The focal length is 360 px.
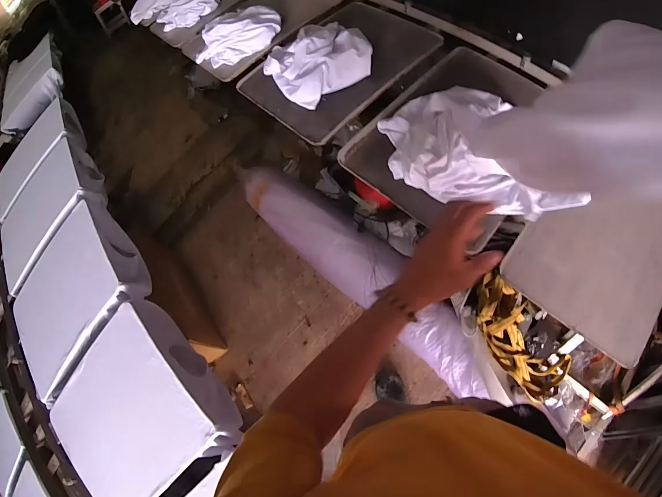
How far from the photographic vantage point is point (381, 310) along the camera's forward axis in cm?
40.3

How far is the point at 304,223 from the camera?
1500 mm

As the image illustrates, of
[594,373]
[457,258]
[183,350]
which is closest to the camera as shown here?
[457,258]

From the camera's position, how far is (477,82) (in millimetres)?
843

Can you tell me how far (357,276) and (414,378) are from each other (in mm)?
487

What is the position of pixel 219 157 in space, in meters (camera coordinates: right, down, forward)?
(-0.667, -0.506, 1.959)

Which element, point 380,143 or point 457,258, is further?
point 380,143

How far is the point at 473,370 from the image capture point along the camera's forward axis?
3.744 feet

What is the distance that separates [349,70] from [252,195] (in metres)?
0.875

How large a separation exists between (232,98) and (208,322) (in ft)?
4.405

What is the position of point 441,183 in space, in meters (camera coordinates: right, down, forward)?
(0.238, -0.141, 0.735)

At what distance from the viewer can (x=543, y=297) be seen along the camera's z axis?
0.638 m

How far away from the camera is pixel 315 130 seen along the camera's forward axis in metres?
0.885

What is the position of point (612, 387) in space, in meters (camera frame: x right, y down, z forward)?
(1.189, 0.667, 1.121)

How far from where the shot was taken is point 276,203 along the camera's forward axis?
1.533 meters

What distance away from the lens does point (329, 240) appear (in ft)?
4.832

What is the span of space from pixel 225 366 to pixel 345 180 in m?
0.998

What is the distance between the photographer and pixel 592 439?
1.092 m

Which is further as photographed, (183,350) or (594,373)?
(594,373)

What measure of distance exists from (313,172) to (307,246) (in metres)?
0.468

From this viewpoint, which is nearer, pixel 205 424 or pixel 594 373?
pixel 205 424

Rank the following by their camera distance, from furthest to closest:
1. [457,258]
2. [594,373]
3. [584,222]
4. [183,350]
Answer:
[594,373], [183,350], [584,222], [457,258]

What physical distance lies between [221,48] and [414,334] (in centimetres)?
124.9
